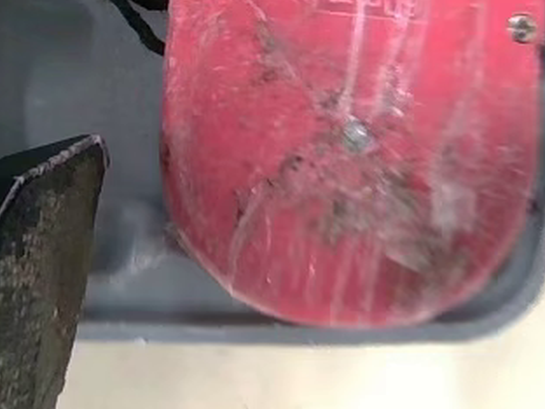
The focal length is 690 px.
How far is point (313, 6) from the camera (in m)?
0.094
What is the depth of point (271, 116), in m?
0.093
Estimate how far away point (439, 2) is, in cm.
9.5
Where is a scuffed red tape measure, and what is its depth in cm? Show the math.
Pixel: (350, 119)
Edges: (163, 117), (536, 146)
Span in pixels = sqrt((536 - 163)^2 + (146 - 117)^2) = 374 px
Actual span: about 5.2 cm
Distance from the camera = focal length * actual span / span in pixels = 690 * 5.2 / 374 = 9.6 cm
